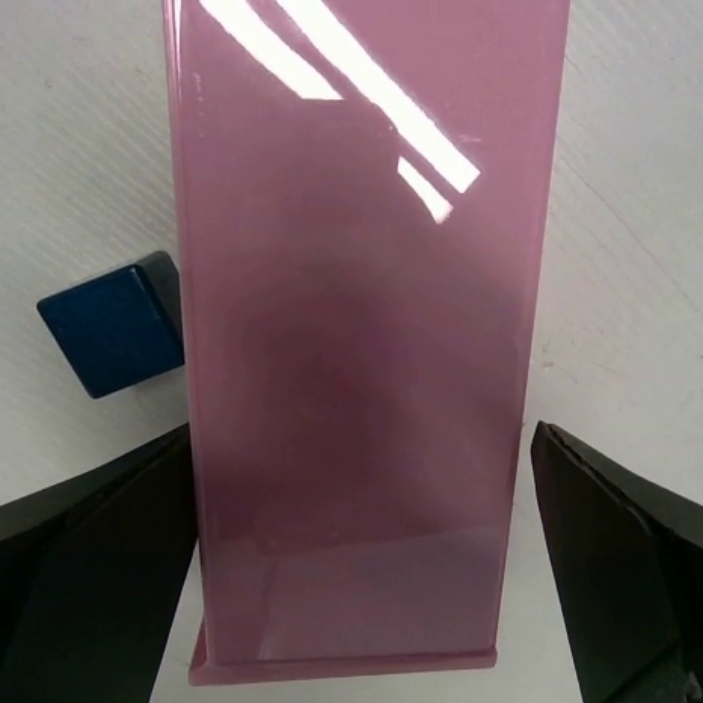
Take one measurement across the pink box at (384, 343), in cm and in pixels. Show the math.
True size ≈ 7.0 cm
Endpoints: (186, 343), (530, 343)
Size in pixels = 530 − 186 = 344 px
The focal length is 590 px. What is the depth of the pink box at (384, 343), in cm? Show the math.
Depth = focal length × true size ÷ size in pixels = 590 × 7.0 ÷ 344 = 12.0 cm
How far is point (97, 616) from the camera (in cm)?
9.3
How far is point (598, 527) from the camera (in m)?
0.105
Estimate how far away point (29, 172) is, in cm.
16.7
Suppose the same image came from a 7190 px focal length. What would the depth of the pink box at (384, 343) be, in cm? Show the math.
Depth = focal length × true size ÷ size in pixels = 7190 × 7.0 ÷ 344 = 146.3 cm
